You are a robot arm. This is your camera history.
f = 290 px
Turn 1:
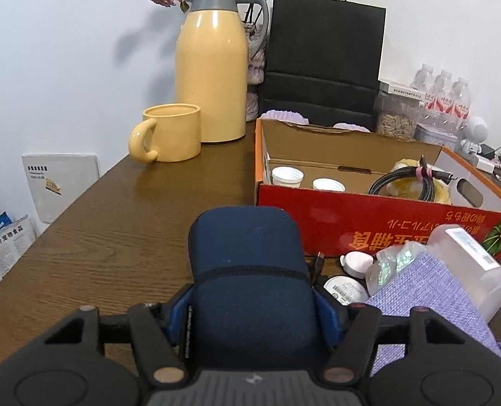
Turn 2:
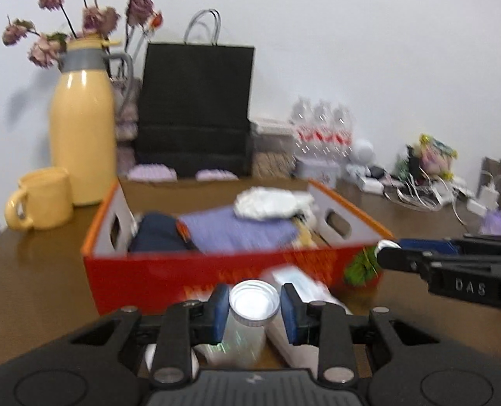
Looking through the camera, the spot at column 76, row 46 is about 40 cm away.
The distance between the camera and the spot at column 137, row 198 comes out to 43 cm.
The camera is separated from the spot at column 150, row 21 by 45 cm.
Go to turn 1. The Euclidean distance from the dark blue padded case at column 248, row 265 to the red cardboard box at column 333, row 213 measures 12 cm.
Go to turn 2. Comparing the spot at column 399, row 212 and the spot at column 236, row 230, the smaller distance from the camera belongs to the spot at column 236, row 230.
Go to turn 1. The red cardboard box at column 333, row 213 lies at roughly 23 cm from the camera.
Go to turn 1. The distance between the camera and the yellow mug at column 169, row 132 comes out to 42 cm.
